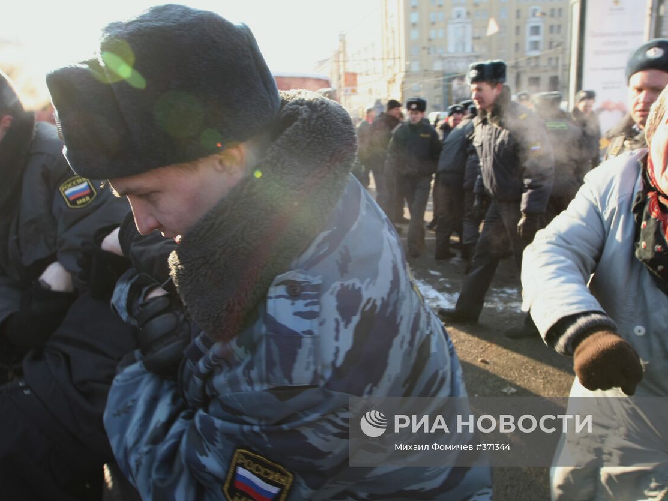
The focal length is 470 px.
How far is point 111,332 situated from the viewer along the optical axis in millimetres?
1542

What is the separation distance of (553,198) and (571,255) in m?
3.93

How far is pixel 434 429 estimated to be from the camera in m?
1.10

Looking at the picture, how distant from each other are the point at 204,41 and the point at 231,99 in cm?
11

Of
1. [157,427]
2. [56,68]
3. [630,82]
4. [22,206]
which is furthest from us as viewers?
[630,82]

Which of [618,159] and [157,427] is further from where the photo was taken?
[618,159]

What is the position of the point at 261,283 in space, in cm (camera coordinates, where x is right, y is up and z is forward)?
(-14, -6, 91)

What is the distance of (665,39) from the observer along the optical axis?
2.73m

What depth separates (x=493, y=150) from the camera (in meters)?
4.16

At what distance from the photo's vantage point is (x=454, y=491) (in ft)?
3.68

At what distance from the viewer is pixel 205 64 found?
855 mm

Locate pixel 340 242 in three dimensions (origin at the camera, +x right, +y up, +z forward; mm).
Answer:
(13, 17, 944)

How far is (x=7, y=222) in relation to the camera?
1.91 metres

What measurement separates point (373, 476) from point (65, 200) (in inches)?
59.9

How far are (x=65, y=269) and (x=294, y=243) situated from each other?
1.24m

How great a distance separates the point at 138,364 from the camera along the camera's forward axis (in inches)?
48.1

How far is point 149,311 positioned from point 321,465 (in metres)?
0.61

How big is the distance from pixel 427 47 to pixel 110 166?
75.6 metres

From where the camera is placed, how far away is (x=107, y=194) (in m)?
1.84

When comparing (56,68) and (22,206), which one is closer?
(56,68)

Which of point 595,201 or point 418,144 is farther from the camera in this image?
point 418,144

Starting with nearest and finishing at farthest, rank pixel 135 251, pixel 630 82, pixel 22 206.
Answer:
pixel 135 251 < pixel 22 206 < pixel 630 82

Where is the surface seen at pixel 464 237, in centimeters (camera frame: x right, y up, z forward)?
(165, 16, 586)
